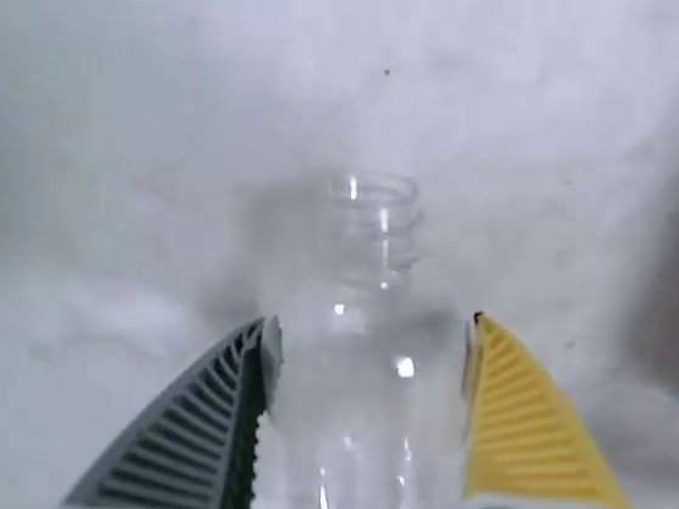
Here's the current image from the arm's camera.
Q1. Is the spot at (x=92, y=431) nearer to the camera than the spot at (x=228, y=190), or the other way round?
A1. The spot at (x=228, y=190).

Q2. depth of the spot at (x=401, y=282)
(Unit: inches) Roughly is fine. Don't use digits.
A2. Five inches.

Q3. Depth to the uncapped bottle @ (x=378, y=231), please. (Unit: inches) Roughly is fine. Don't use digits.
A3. Five inches.

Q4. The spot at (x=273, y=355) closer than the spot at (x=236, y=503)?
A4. No.

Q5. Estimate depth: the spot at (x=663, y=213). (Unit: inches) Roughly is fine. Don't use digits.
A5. Five inches.

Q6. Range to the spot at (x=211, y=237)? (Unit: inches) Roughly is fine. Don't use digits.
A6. Five inches.

